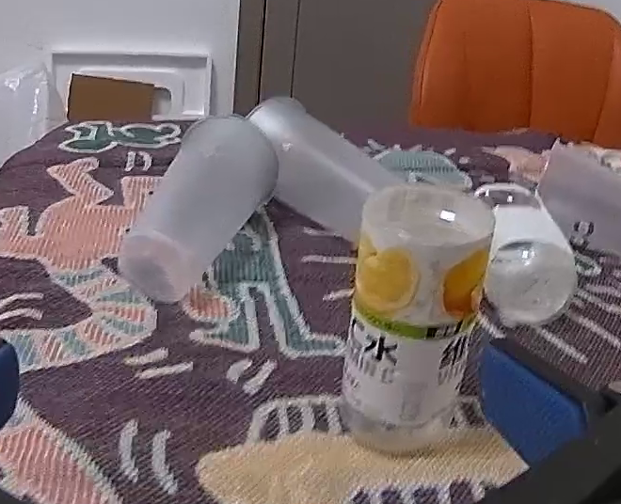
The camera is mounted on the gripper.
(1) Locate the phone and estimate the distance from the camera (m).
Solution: I don't see the phone anywhere in the frame.
(2) Is pixel 117,161 in front of pixel 300,349, as seen from the camera?
Solution: no
(3) Would you say pixel 294,246 sits under 0.2 m away from the camera?
Solution: no
(4) From where this photo was taken, how far away is the worktop at pixel 90,453?
Solution: ~0.308 m
